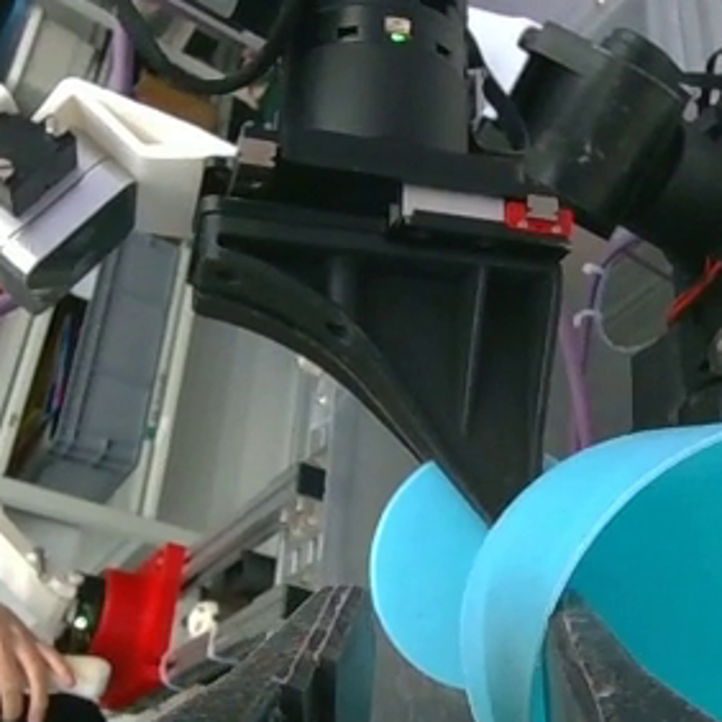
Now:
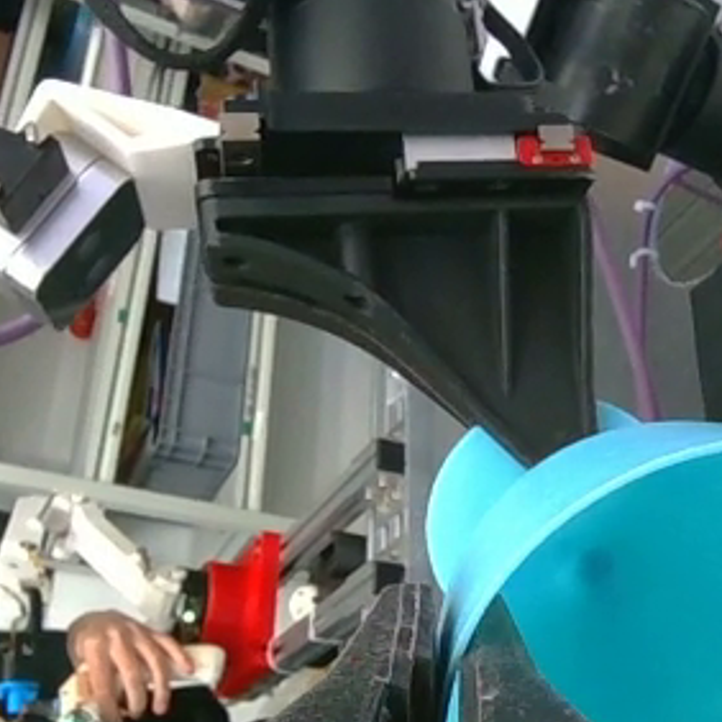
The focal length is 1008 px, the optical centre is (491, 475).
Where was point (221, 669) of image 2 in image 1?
[105, 682]
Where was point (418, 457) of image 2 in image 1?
[339, 484]
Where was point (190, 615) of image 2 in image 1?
[82, 622]
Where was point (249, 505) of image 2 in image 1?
[144, 512]
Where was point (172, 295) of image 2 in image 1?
[87, 291]
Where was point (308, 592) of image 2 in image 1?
[209, 609]
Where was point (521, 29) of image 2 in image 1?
[508, 94]
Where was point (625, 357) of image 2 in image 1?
[562, 411]
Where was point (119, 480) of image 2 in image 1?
[9, 473]
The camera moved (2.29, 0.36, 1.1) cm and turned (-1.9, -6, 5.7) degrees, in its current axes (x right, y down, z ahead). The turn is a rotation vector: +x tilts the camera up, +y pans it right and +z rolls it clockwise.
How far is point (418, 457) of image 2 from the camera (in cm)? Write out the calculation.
In image 1: (339, 484)
Lens distortion: small
Corrected for the turn = (339, 484) rotated by (1.9, 6, -5.7) degrees = (445, 460)
Disparity in x = 445 - 418 = 27 px
Pixels from centre = 445 - 491 = -46 px
Depth = (focal length · move right - pixels from centre · move ahead) / disparity = (1008 · 2.29 - (-46) · 1.1) / 27 = (2308.32 - (-50.6)) / 27 = 2358.92 / 27 = 87.4 cm
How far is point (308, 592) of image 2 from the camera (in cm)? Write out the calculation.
In image 1: (209, 609)
Lens distortion: small
Corrected for the turn = (209, 609) rotated by (1.9, 6, -5.7) degrees = (333, 594)
Disparity in x = 333 - 308 = 25 px
Pixels from centre = 333 - 491 = -158 px
Depth = (focal length · move right - pixels from centre · move ahead) / disparity = (1008 · 2.29 - (-158) · 1.1) / 25 = (2308.32 - (-173.8)) / 25 = 2482.12 / 25 = 99.3 cm
